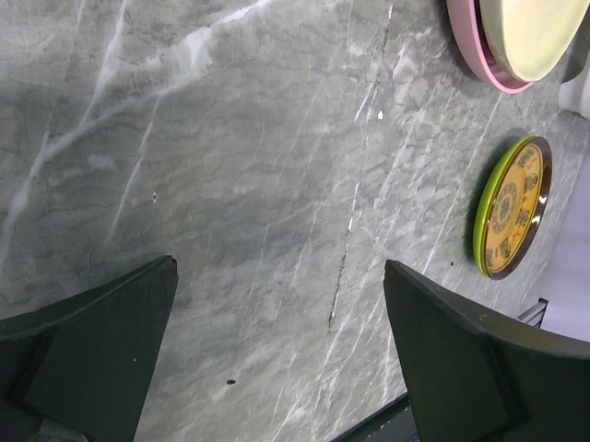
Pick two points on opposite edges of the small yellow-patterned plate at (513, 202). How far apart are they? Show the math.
Physical size ≈ 14.5 cm
Edge pixels: (488, 276), (535, 136)
Size in the image = √((535 - 488)² + (276 - 136)²) = 148 px
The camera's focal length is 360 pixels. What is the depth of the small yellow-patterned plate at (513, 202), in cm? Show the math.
Depth = focal length · physical size / size in the image = 360 · 14.5 / 148 = 35.3 cm
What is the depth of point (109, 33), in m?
0.117
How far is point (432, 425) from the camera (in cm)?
9.6
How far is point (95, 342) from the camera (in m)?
0.089
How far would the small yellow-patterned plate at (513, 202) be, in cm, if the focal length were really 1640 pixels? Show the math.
Depth = focal length · physical size / size in the image = 1640 · 14.5 / 148 = 160.7 cm
